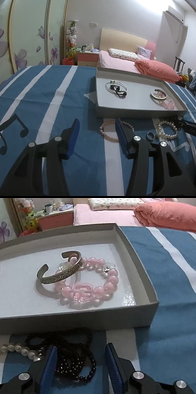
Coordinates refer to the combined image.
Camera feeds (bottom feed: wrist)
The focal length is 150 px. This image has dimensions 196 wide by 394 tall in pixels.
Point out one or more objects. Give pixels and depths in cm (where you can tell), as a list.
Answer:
- grey tray (43,323): 11.8 cm
- black bead strand (72,356)
- white pearl bracelet (3,353)
- chunky pink bead bracelet (88,289)
- blue striped cloth (189,311): 14.7 cm

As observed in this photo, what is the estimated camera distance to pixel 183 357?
11.2 centimetres

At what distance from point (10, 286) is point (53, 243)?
0.12 m

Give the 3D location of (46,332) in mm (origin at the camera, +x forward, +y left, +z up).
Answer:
(130, 49, -34)

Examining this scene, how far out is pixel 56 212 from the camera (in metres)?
1.57

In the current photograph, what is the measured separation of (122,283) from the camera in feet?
0.59

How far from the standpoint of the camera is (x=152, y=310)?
0.389 feet

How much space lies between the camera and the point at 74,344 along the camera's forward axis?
0.12 m

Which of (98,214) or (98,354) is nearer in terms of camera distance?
(98,354)

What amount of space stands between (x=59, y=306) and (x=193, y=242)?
1.079ft

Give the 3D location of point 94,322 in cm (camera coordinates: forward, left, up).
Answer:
(12.2, 0.2, -2.2)

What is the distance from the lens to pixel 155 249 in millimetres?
245

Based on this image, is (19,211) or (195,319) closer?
(195,319)

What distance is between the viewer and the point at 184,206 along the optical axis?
0.91m

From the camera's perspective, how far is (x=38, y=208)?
1.73 meters

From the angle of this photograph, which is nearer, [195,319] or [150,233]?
[195,319]

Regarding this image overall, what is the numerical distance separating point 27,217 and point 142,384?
84.27 inches

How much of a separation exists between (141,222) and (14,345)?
52.86 inches
